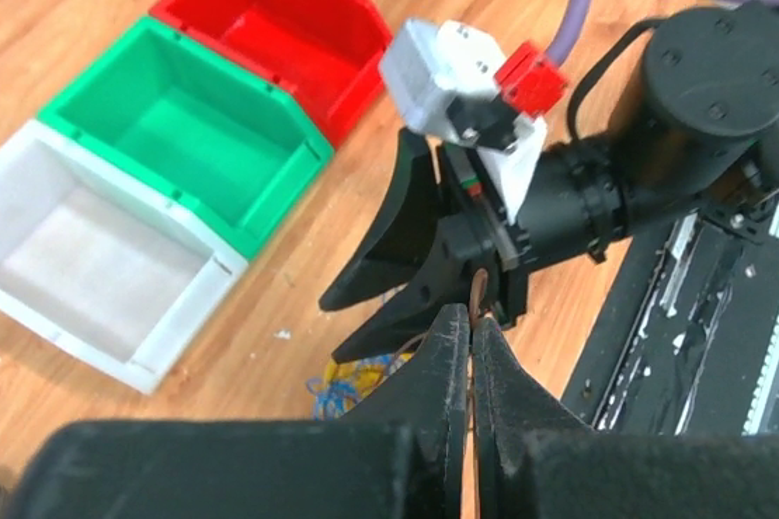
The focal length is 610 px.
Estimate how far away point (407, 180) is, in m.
0.280
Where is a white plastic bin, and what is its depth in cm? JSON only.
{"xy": [79, 251], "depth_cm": 48.8}
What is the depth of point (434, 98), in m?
0.208
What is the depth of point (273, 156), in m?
0.545
